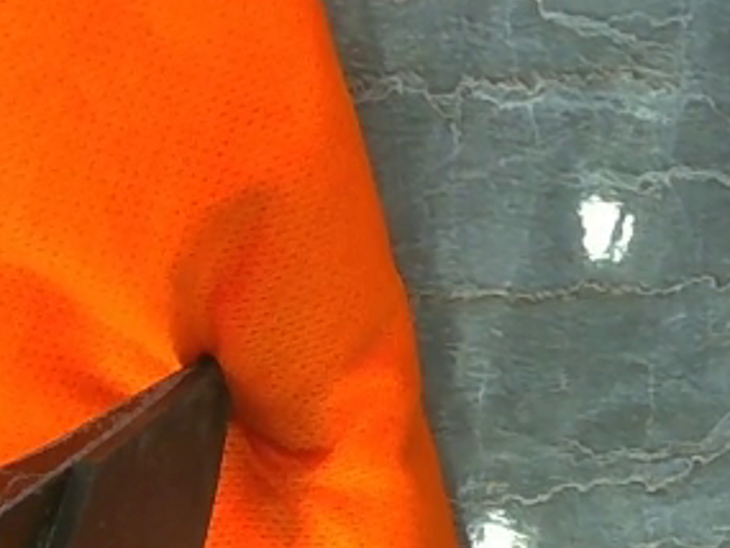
Prompt: Does the spot at (x=65, y=113) sit beyond the 10 inches mark from the camera? (Y/N)
Response: N

Prompt: Distance, the spot at (x=393, y=224) to the spot at (x=201, y=175)?
Response: 1.3 inches

Prompt: does the spot at (x=224, y=106) sit further than 3 inches away from the lens
(Y/N)
Response: Y

Prompt: How far is the spot at (x=201, y=175) from me, looking through this camera?
Response: 5.5 inches

